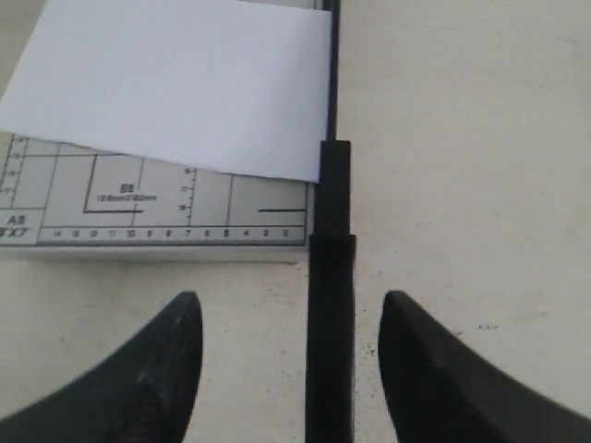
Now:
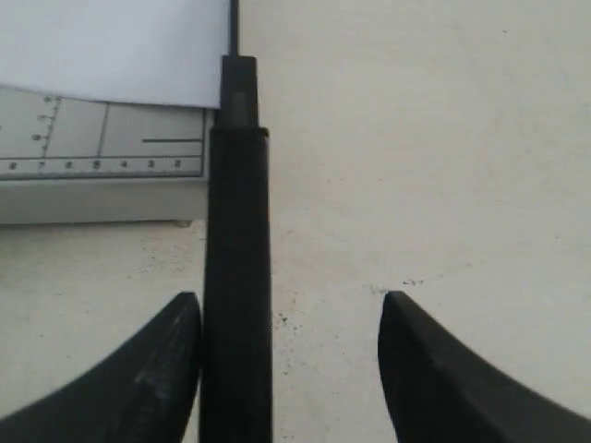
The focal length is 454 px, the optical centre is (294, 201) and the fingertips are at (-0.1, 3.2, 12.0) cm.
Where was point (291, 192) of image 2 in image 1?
[381, 234]
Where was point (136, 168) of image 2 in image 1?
[255, 236]
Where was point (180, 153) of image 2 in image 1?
[288, 223]
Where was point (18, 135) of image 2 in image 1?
[169, 205]
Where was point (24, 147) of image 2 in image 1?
[174, 216]
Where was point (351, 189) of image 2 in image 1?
[437, 233]
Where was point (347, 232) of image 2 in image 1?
[430, 275]
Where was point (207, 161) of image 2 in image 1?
[308, 231]
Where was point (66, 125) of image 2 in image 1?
[202, 196]
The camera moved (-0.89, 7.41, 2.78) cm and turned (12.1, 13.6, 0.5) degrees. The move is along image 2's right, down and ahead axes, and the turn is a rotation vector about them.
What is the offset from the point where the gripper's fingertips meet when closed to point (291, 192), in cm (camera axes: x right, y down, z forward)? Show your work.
Same point in image 1: (381, 234)
Lens distortion: small
Corrected for the turn = (381, 234) rotated by (-12.1, -13.6, -0.5) degrees = (274, 332)
Shift in y = 332 − 192 = 140 px
Pixels from centre = 332 − 201 = 131 px
Depth = (focal length × move down − pixels from centre × move ahead) / shift = (454 × 7.41 − 131 × 2.78) / 140 = (3364.14 − 364.18) / 140 = 2999.96 / 140 = 21.4 cm
Right of the camera = (x − centre x) × depth / focal length = (291 − 294) × 21.4 / 454 = -0.1 cm
Down from the camera = (y − centre y) × depth / focal length = (192 − 201) × 21.4 / 454 = -0.4 cm
From the fingertips = (right, down, depth) − fingertips = (-0.1, -0.4, 21.4) − (-0.1, 3.2, 12.0) = (0.0, -3.6, 9.4) cm
Between the fingers? no
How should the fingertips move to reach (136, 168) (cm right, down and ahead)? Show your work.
Same point in image 1: (255, 236)
Lens distortion: small
Corrected for the turn = (255, 236) rotated by (-12.1, -13.6, -0.5) degrees = (138, 341)
Shift in y = 341 − 168 = 173 px
Pixels from centre = 341 − 201 = 140 px
Depth = (focal length × move down − pixels from centre × move ahead) / shift = (454 × 7.41 − 140 × 2.78) / 173 = (3364.14 − 389.2) / 173 = 2974.94 / 173 = 17.2 cm
Right of the camera = (x − centre x) × depth / focal length = (136 − 294) × 17.2 / 454 = -6.0 cm
Down from the camera = (y − centre y) × depth / focal length = (168 − 201) × 17.2 / 454 = -1.3 cm
From the fingertips = (right, down, depth) − fingertips = (-6.0, -1.3, 17.2) − (-0.1, 3.2, 12.0) = (-5.9, -4.5, 5.2) cm
Between the fingers? no
